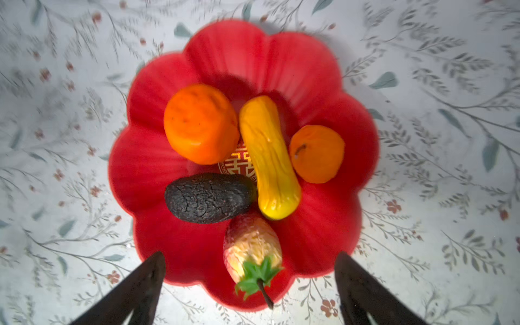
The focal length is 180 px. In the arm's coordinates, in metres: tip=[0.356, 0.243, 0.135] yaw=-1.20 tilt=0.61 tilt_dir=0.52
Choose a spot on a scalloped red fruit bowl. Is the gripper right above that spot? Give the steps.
Scalloped red fruit bowl: at (244, 56)
Going straight down, the gripper lands at: (256, 232)
Gap right in the image ≈ -0.012 m
Gap up in the image ≈ 0.163 m
Image right, in the arm's axes = (cos(yaw), sin(yaw)) = (cos(-1.20), sin(-1.20)) = (0.362, -0.932)
Image up, in the arm's axes = (-sin(yaw), cos(yaw)) = (0.932, 0.362)
Move = gap right × image right + gap up × image up = -0.012 × (0.362, -0.932) + 0.163 × (0.932, 0.362) = (0.148, 0.070) m
Target = tip + move = (0.356, 0.243) + (0.148, 0.070) = (0.504, 0.313) m
Length of the move = √(0.148² + 0.070²) = 0.164 m
Lined up (within 0.02 m)? 0.164 ≥ 0.02, so no
